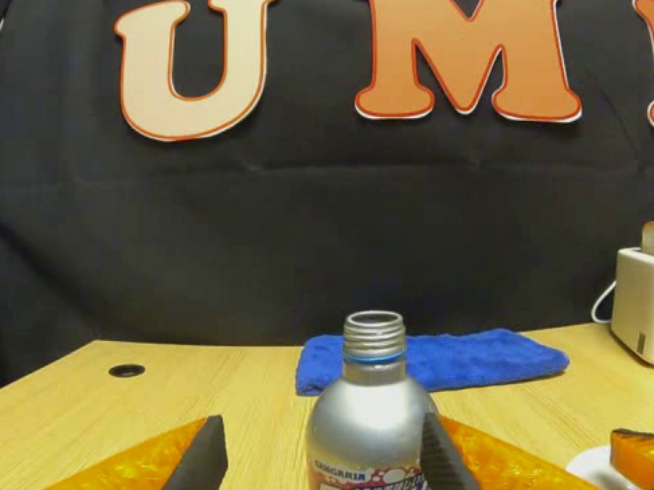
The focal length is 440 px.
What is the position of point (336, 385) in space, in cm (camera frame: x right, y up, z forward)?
(0.4, -6.8, 17.3)

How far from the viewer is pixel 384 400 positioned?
161mm

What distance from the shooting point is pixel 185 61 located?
23.36 inches

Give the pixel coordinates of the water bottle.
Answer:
[368, 482]

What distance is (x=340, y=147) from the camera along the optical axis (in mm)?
597

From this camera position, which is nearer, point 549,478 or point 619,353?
point 549,478

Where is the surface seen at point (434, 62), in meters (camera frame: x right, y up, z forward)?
(0.162, 0.310, 0.577)

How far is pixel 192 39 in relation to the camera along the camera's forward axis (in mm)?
590

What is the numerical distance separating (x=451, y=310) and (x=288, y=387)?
0.285 meters

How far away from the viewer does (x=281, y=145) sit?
59.8 centimetres

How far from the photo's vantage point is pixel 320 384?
46.0cm

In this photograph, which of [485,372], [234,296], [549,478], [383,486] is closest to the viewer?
[549,478]

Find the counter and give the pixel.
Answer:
(210, 381)

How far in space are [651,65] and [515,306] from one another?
0.534 m

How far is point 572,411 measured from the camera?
353 mm

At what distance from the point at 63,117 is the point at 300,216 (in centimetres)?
46.5

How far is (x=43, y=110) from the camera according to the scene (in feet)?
2.007

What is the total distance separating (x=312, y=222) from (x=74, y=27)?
24.48 inches
